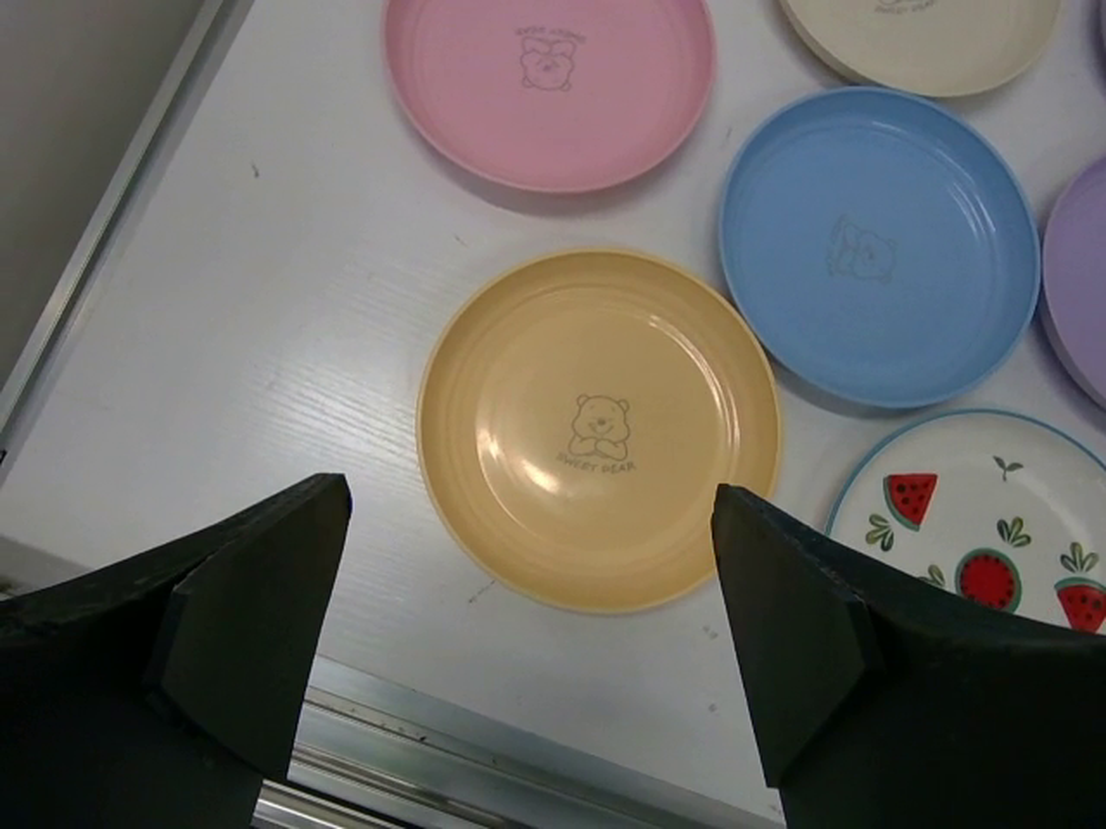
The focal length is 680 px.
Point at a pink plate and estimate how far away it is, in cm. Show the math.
Pixel: (550, 95)
Edge pixels: (398, 96), (707, 96)
Size in pixels = 707 − 398 = 309 px
Actual size ≈ 18.4 cm
Depth = focal length × actual size ÷ size in pixels = 680 × 18.4 ÷ 309 = 40.5 cm
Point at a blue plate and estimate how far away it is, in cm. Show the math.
Pixel: (877, 228)
Edge pixels: (778, 112), (979, 380)
Size in pixels = √((979 − 778)² + (380 − 112)²) = 335 px
Actual size ≈ 20.3 cm
Depth = focal length × actual size ÷ size in pixels = 680 × 20.3 ÷ 335 = 41.2 cm
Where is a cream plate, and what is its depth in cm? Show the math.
Pixel: (597, 389)
Edge pixels: (492, 575), (699, 281)
Size in pixels = √((699 − 492)² + (575 − 281)²) = 360 px
Actual size ≈ 19.7 cm
Depth = focal length × actual size ÷ size in pixels = 680 × 19.7 ÷ 360 = 37.2 cm
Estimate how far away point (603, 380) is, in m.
0.39
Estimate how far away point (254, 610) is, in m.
0.11
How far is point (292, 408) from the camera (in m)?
0.38
